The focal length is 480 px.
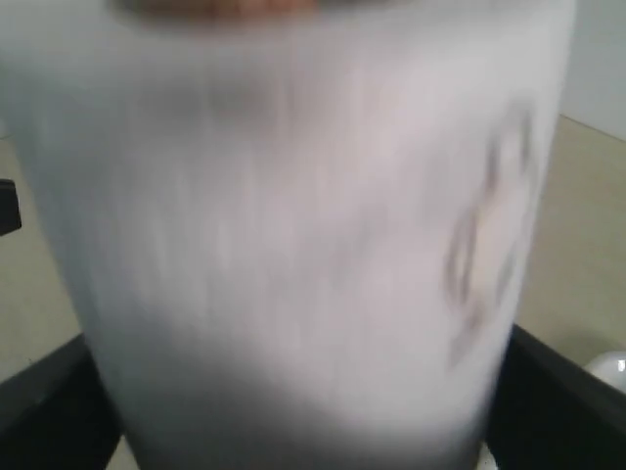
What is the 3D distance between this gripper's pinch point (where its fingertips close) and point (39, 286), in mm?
391

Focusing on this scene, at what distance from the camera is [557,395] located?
79mm

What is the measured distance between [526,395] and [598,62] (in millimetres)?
539

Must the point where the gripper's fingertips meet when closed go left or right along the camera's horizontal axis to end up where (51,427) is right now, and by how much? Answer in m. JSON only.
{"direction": "left", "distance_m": 0.037}

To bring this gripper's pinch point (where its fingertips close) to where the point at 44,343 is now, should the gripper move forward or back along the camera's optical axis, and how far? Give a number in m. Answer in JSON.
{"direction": "forward", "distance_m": 0.260}

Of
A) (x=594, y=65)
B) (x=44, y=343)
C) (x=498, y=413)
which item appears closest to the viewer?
(x=498, y=413)

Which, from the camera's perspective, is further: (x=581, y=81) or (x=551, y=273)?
(x=581, y=81)

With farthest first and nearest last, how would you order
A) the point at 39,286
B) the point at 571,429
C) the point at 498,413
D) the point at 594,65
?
1. the point at 594,65
2. the point at 39,286
3. the point at 498,413
4. the point at 571,429

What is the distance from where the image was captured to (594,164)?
0.499 metres

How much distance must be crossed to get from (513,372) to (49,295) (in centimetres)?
42.4

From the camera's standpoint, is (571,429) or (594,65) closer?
(571,429)

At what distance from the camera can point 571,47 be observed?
20.27 inches

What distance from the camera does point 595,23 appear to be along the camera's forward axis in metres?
0.497

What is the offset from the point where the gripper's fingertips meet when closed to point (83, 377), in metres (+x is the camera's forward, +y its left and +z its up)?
(-0.039, 0.038, 0.005)

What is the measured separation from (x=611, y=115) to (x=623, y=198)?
122 millimetres

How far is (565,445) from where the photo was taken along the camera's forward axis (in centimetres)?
7.1

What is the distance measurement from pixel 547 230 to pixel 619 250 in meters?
0.056

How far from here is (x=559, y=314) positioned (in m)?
0.358

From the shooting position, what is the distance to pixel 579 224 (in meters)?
0.432

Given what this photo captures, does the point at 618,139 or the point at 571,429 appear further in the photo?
the point at 618,139

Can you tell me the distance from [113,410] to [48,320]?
36.1 centimetres

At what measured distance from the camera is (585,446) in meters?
0.067

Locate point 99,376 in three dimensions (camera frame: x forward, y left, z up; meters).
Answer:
(0.084, 0.037, -0.028)

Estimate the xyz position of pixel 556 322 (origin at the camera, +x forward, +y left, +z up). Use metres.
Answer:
(0.353, -0.178, -0.078)

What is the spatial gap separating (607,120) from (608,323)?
0.280 metres

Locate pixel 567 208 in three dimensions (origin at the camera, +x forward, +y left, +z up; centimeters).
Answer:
(44.9, -23.7, 0.7)

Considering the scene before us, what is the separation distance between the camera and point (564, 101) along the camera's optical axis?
1.848ft
